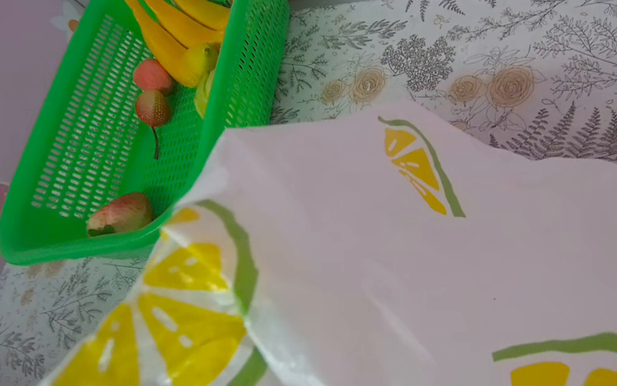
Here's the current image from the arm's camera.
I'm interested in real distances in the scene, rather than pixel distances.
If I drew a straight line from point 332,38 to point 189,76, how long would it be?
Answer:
16.4 cm
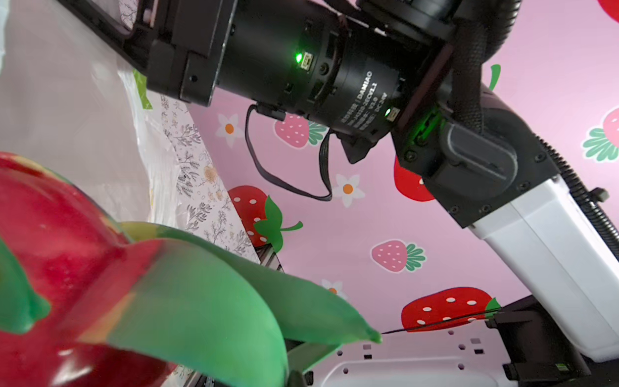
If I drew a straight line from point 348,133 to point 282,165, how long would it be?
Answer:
43.8 cm
